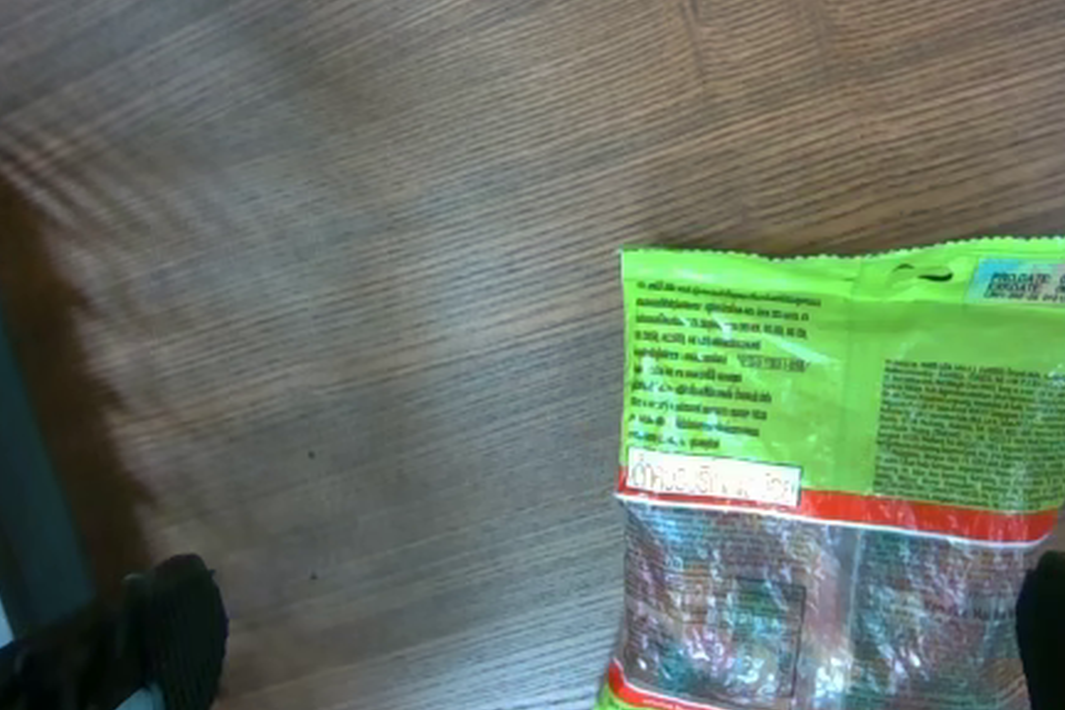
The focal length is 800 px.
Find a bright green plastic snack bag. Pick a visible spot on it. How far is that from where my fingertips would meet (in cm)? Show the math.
Where the fingertips would meet: pixel (618, 598), depth ~ 9.5 cm
Bright green plastic snack bag: pixel (866, 390), depth ~ 22.1 cm
Forward = object depth - fingertip depth = 22.1 - 9.5 = 12.6 cm
Right of the fingertips ~ 6.7 cm
Down from the fingertips ~ -1.3 cm
Distance = sqrt(forward**2 + right**2 + down**2) = sqrt(12.6**2 + 6.7**2 + (-1.3)**2) = 14.3 cm
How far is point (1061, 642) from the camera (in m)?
0.086
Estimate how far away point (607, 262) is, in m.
0.255
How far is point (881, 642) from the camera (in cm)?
22.9
